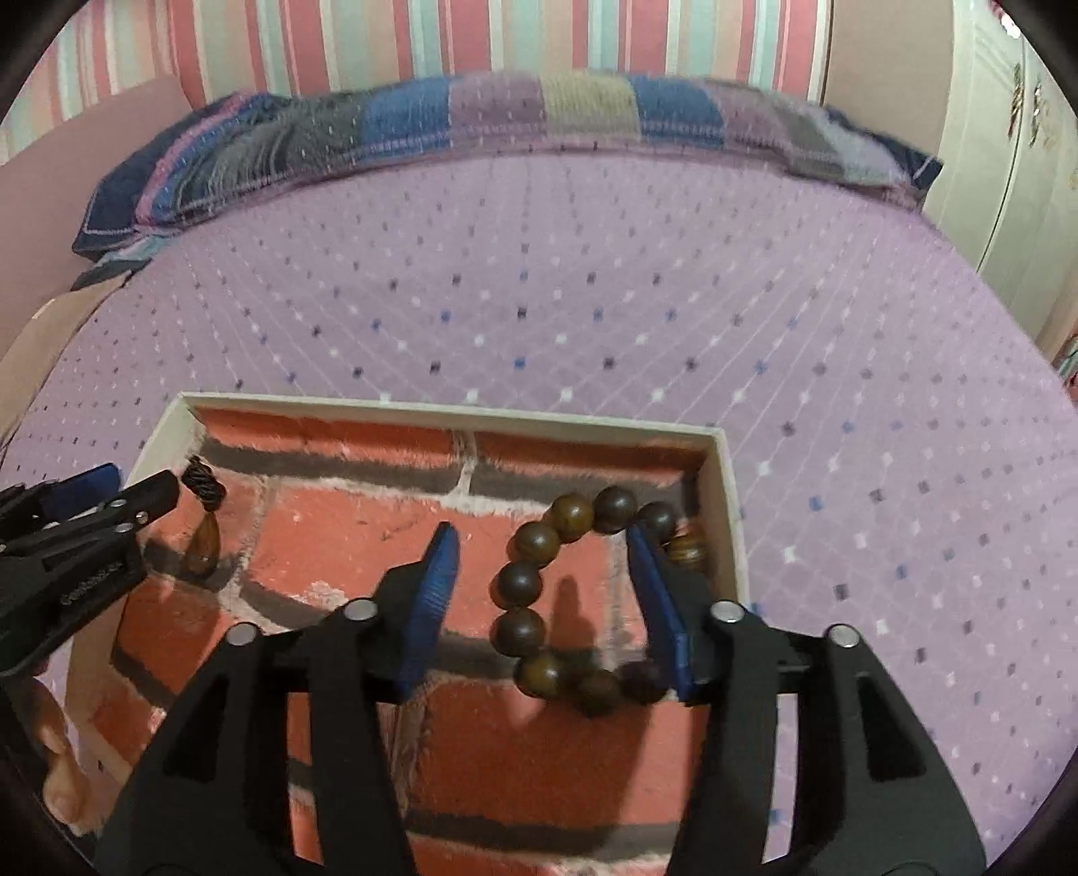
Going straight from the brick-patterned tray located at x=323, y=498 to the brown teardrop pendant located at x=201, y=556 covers 8.6 cm.
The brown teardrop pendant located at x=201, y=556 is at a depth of 16.5 cm.
